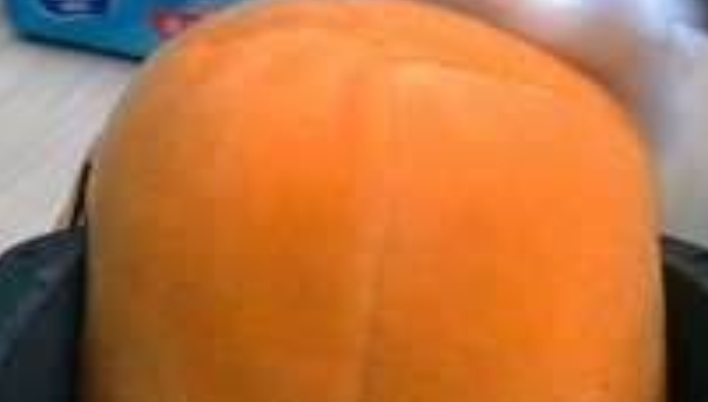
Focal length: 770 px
Give me the range from the camera to the point at (674,181).
Answer:
32.1 centimeters
Camera distance of the point at (121,333)?
Answer:
7.6 centimeters
Tell me if the point at (378,100) is nearer to the camera than 6 centimeters.
Answer:
Nope
Depth reading at the point at (642,386)?
Answer:
8.2 centimeters
If I'm looking through this camera, how far away is the point at (572,29)?
Answer:
11.0 centimeters
Does the point at (551,396) sit beyond the 17 centimeters mark from the camera?
Answer:
Nope
please estimate depth for the point at (304,22)
Answer:
8.6 centimeters
